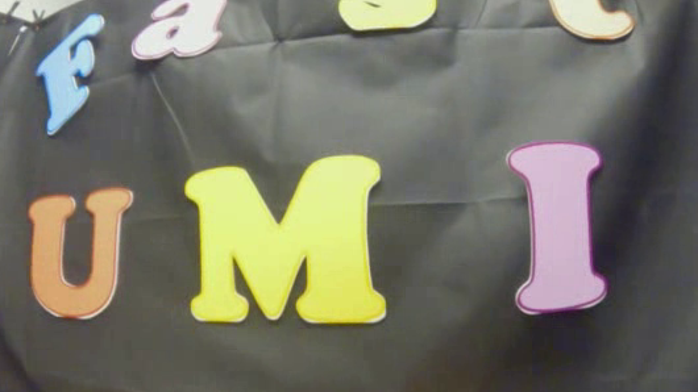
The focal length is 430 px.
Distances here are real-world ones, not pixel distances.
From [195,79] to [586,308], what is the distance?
0.847m

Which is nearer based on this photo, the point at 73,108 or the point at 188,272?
the point at 188,272

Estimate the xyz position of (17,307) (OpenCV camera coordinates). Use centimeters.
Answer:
(-79.4, 25.0, 74.7)

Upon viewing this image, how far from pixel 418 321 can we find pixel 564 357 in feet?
0.829

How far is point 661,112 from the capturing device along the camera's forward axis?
2.011ft

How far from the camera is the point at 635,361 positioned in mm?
539

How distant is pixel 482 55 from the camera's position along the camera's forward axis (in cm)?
73.2

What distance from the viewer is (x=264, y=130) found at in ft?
2.443

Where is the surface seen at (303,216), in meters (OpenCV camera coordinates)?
(-0.074, 0.037, 0.690)

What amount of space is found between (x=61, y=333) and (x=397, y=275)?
70.7 cm

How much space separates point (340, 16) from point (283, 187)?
41.6 centimetres

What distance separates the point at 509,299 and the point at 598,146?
0.332 metres

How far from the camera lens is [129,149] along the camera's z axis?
0.777 metres

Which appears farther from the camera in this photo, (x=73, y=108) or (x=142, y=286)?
(x=73, y=108)

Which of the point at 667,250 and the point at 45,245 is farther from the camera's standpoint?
the point at 45,245

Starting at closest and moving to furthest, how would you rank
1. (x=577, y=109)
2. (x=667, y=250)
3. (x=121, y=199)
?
(x=667, y=250) → (x=577, y=109) → (x=121, y=199)

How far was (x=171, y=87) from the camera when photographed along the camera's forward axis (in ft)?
2.584

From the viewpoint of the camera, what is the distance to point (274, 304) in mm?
652

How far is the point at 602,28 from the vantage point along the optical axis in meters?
0.684

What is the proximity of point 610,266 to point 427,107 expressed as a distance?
1.416 ft

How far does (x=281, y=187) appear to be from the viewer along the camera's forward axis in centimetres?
71.3

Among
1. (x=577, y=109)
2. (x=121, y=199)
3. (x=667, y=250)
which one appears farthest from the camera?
(x=121, y=199)

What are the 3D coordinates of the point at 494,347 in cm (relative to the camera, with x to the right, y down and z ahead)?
(22.6, 26.1, 58.7)
